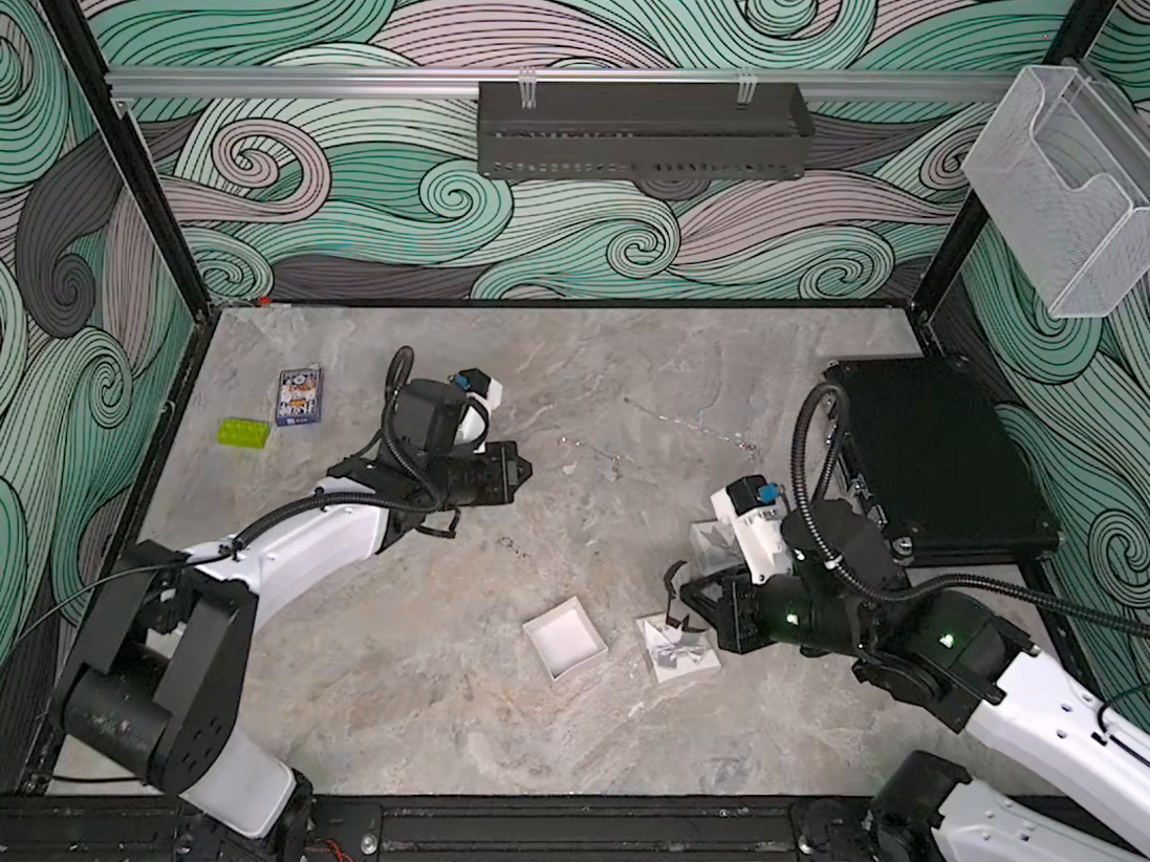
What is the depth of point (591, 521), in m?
0.99
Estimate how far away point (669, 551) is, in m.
0.96
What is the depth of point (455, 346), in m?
1.20
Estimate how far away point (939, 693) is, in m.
0.52
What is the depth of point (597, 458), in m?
1.04
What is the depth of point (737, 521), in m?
0.69
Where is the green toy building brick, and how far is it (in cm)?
(231, 433), 105.4 cm
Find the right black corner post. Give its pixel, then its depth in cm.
(946, 259), 118.8 cm
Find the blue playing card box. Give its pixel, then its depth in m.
(299, 388), 1.105 m
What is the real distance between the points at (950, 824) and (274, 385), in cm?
94.5
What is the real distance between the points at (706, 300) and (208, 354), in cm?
80.2
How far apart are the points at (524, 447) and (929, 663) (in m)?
0.62
